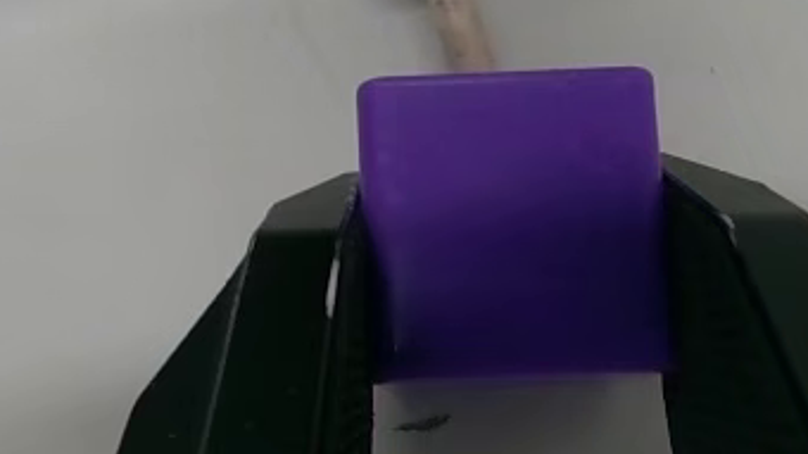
Hey, how wide's the purple block (centimeters)? Around 2.6 cm across.
How far away does the purple block sit from the point where this was shot (centimeters)? The depth is 8.3 cm.
